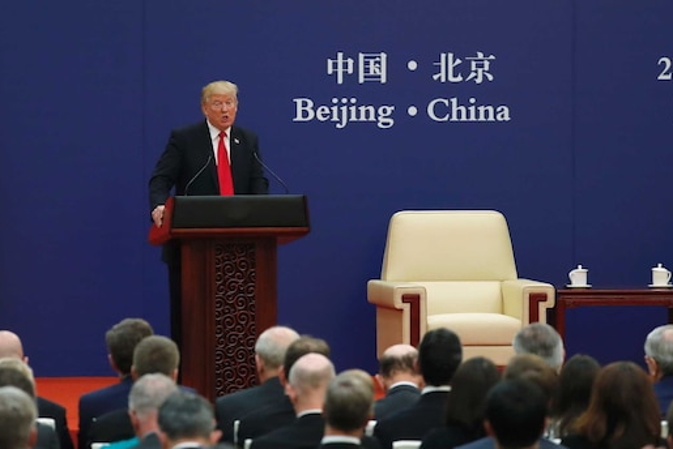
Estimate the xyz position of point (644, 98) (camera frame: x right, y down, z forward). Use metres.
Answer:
(1.77, -0.73, 20.22)

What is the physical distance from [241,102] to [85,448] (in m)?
8.66

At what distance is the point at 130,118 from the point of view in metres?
19.9

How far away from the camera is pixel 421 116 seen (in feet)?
66.0

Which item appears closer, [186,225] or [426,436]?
[426,436]

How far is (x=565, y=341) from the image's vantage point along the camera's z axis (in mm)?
20099

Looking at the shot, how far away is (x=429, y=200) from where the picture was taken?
66.1ft

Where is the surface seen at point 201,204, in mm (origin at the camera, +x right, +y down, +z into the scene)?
(-549, -83, 14334)

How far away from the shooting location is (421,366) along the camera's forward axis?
11354 millimetres

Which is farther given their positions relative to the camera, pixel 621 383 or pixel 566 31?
pixel 566 31

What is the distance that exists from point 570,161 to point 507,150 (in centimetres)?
37

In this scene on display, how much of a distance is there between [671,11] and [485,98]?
1.18 metres

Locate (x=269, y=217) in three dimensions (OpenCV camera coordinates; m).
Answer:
(-0.27, -0.03, 14.34)

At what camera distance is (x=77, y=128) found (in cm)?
1988

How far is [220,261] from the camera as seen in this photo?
1443 cm

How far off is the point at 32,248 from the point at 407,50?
2.41 meters

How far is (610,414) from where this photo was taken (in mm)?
9936

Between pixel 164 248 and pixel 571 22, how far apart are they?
206 inches

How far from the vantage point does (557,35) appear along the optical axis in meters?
20.2

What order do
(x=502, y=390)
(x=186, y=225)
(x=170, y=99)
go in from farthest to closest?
(x=170, y=99), (x=186, y=225), (x=502, y=390)

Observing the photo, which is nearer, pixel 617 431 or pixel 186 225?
pixel 617 431

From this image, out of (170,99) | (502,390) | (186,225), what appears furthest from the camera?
(170,99)

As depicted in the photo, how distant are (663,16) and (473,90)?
1171mm
